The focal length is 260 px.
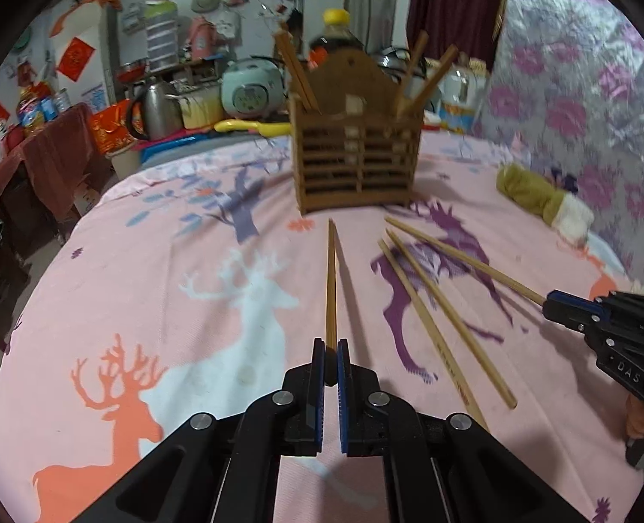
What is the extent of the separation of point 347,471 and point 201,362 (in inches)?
4.63

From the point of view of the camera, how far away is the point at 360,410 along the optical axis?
0.237 feet

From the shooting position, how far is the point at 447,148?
1.777ft

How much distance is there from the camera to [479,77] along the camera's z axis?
552 millimetres

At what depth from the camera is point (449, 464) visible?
48 millimetres

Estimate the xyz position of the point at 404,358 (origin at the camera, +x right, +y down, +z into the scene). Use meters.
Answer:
(0.056, 0.066, 0.165)

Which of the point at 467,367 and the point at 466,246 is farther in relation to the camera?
the point at 466,246

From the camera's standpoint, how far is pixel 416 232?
27.2cm

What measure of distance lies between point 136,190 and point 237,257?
0.349 m

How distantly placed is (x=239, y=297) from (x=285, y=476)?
5.45 inches

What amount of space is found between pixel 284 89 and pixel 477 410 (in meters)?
0.986

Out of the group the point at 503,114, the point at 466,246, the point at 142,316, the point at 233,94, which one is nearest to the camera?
the point at 142,316

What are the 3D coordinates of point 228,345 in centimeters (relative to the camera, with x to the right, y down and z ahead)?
(-6.6, 5.8, 17.0)

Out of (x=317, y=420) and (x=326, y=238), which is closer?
(x=317, y=420)

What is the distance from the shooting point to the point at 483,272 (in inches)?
9.06

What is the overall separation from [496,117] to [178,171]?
83.8cm

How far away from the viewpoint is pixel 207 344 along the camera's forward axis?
6.69 inches

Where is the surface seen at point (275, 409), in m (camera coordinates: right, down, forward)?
(-0.014, 0.043, 0.067)

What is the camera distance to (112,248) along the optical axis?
262 millimetres

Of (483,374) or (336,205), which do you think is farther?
(336,205)

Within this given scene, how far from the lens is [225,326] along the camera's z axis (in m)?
0.182

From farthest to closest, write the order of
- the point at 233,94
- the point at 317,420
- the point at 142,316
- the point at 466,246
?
the point at 233,94 → the point at 466,246 → the point at 142,316 → the point at 317,420

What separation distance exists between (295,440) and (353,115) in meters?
0.274
